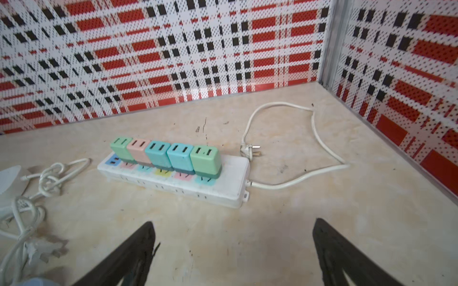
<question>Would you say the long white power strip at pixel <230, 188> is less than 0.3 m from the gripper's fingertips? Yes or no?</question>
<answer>yes</answer>
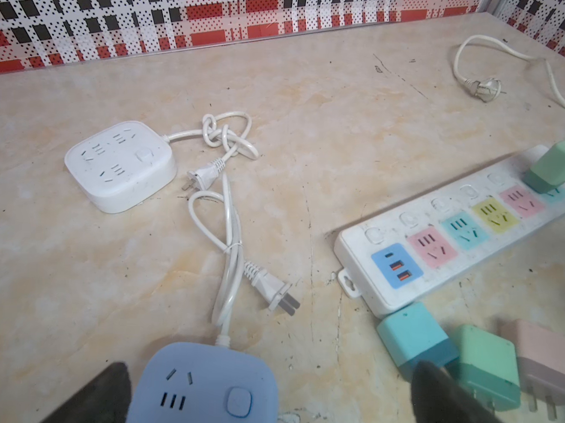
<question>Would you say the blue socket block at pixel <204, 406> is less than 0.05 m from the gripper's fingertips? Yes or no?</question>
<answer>no</answer>
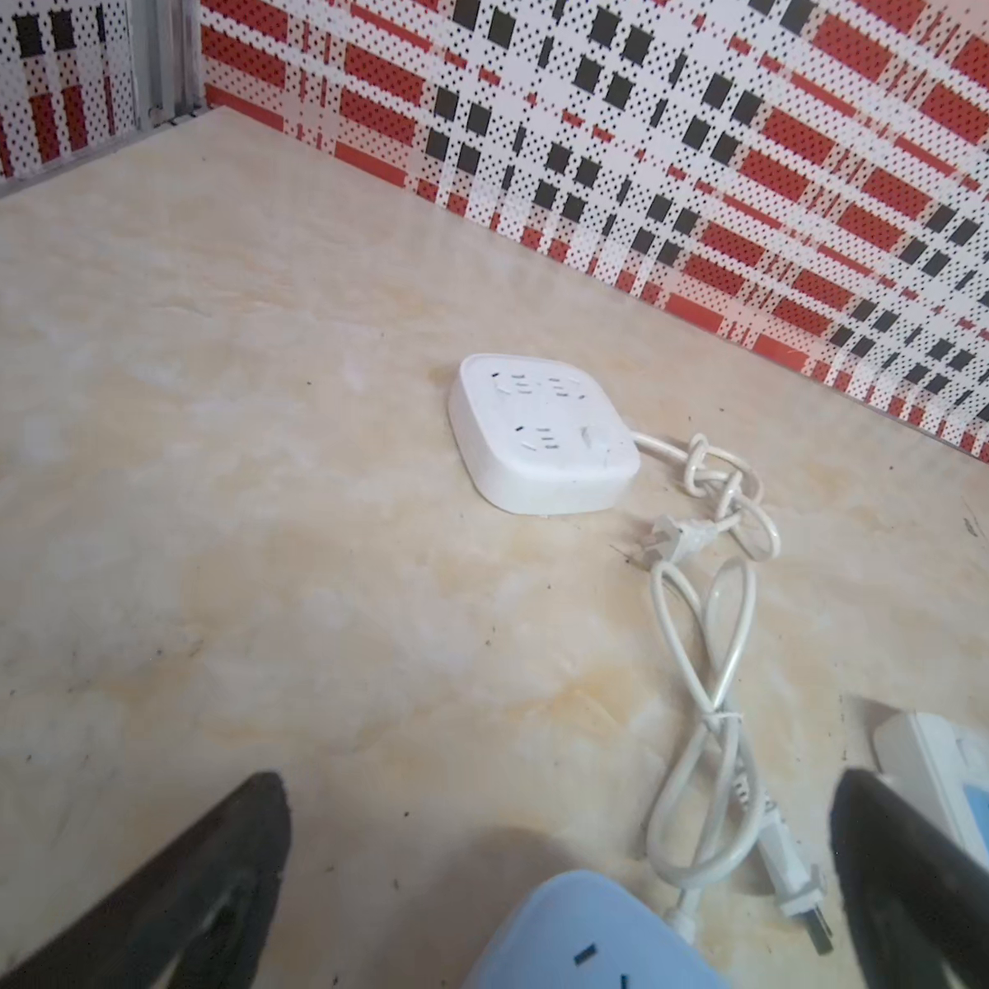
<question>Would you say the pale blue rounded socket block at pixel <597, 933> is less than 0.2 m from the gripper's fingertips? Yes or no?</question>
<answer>yes</answer>
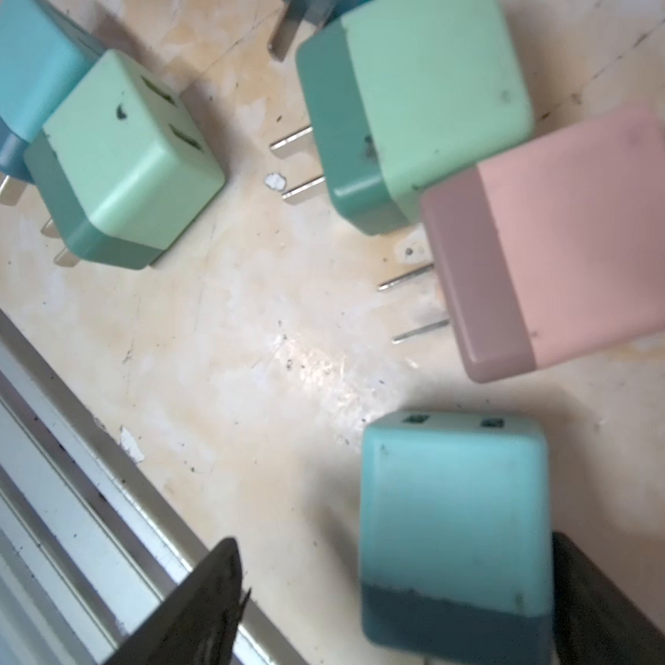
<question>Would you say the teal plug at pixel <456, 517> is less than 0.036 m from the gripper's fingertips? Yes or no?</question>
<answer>yes</answer>
